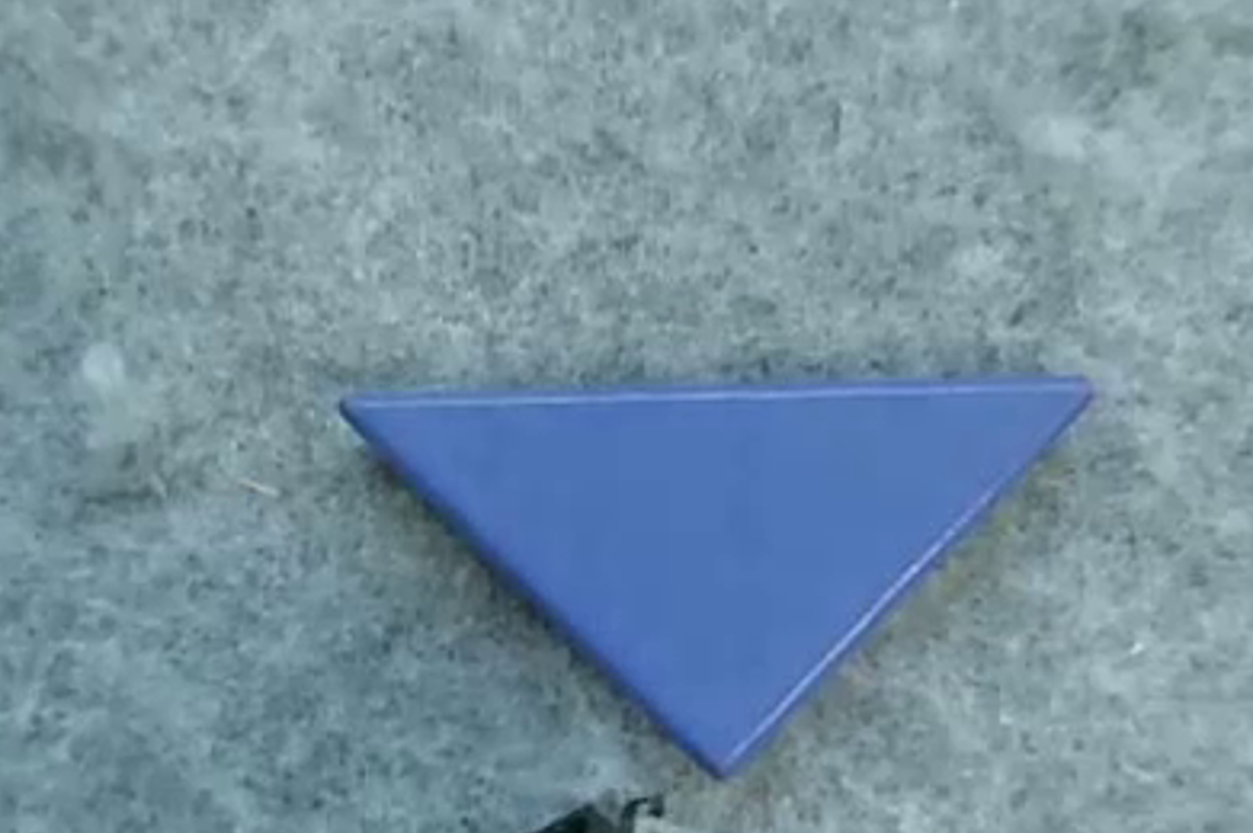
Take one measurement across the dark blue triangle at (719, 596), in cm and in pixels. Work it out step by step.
Real size ≈ 3.1 cm
Opposite edges: (715, 386), (723, 774)
Size in the image = √((723 - 715)² + (774 - 386)²) = 388 px
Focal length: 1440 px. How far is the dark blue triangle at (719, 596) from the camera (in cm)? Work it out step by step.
Depth = focal length · real size / size in the image = 1440 · 3.1 / 388 = 11.5 cm
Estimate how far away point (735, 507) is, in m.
0.114
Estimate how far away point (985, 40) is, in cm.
12.7
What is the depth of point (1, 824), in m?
0.129
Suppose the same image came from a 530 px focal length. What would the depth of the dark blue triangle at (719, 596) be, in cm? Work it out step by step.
Depth = focal length · real size / size in the image = 530 · 3.1 / 388 = 4.2 cm
